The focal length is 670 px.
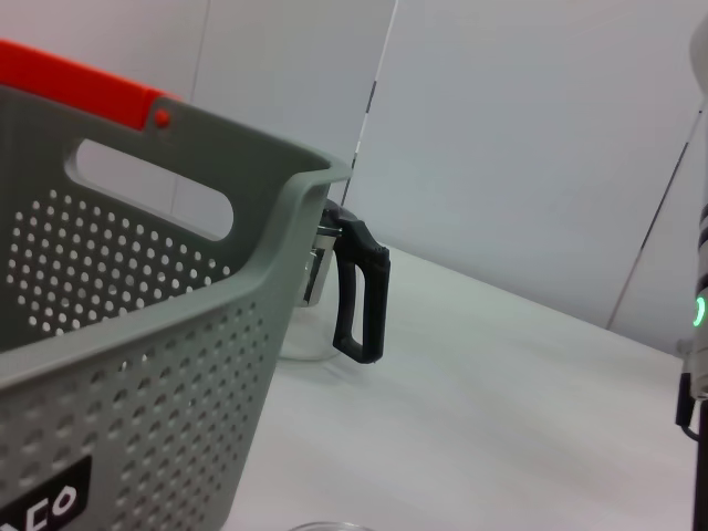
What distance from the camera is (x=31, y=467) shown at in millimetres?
175

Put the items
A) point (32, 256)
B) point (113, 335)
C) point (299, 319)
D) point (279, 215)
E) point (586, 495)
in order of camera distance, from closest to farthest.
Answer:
point (113, 335) → point (279, 215) → point (32, 256) → point (586, 495) → point (299, 319)

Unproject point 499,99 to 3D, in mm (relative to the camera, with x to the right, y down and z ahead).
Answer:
(189, -213, 840)

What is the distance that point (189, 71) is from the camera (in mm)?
569

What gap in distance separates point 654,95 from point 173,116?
63.5cm

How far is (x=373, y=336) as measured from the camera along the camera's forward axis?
0.51 metres

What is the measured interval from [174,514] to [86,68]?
0.24 metres

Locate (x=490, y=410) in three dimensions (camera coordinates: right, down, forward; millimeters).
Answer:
(117, 115, 550)

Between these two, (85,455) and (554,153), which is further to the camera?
(554,153)

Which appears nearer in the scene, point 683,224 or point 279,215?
point 279,215

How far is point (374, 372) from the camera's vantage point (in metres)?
0.56

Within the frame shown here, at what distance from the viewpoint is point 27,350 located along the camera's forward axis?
0.16m

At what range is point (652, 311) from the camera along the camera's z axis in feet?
2.80

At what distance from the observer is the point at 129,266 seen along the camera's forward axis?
1.232 feet

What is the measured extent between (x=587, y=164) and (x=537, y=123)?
8.0 cm

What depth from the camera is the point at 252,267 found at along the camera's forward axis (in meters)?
0.24

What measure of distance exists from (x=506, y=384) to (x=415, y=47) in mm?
461

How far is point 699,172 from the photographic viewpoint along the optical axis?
79.2cm

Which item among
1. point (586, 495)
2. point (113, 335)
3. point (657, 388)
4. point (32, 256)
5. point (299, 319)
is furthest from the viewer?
point (657, 388)

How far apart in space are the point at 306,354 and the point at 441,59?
47.6 cm

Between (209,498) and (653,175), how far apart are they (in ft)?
2.30

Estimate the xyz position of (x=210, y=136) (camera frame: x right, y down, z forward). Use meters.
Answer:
(-0.069, -0.068, 0.342)

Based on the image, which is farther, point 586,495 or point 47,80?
point 586,495
